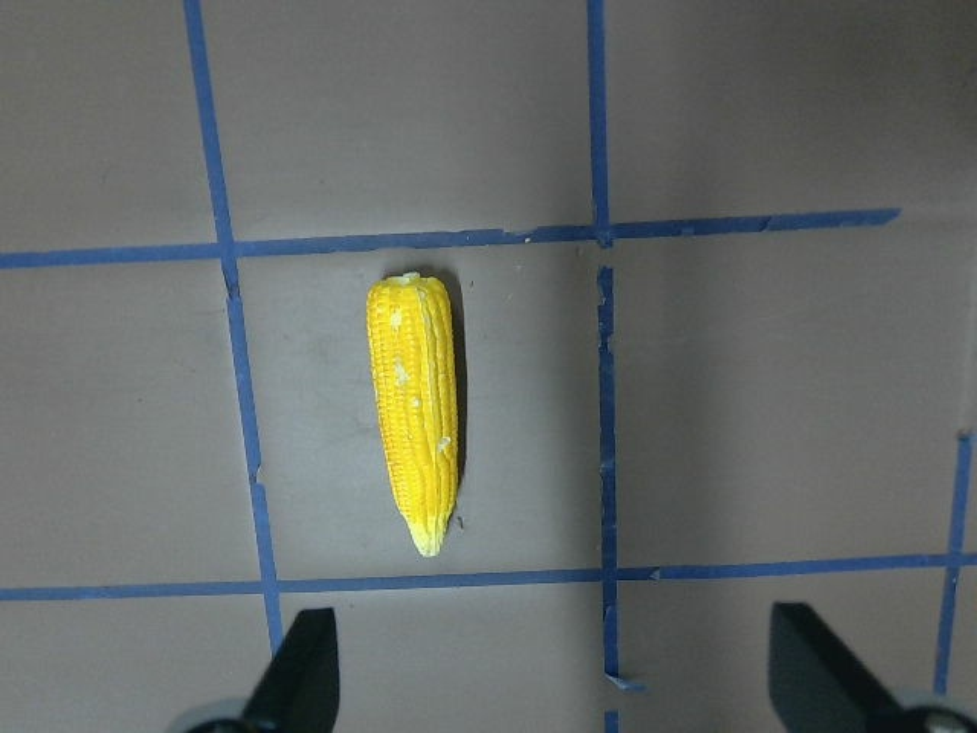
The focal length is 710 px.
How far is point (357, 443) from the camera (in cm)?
47.9
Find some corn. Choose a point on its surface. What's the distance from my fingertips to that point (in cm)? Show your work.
Where the fingertips would meet: pixel (547, 623), depth ≈ 16.0 cm
Corn: pixel (408, 306), depth ≈ 41.1 cm
Forward = object depth − fingertip depth = 41.1 − 16.0 = 25.1 cm
Right of the fingertips ≈ -6.1 cm
Down from the fingertips ≈ -9.4 cm
Straight-line distance = √(forward² + right² + down²) = √(25.1² + (-6.1)² + (-9.4)²) = 27.5 cm
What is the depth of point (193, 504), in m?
0.49
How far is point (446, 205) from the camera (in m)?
0.44
